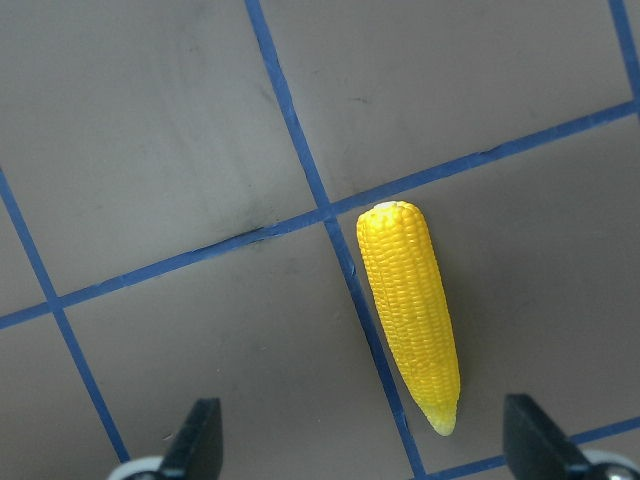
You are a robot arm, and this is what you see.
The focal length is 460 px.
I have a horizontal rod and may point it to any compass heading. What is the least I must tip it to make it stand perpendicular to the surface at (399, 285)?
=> 76°
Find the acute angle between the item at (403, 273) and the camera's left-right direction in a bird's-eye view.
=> 74°
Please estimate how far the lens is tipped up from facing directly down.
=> 10°
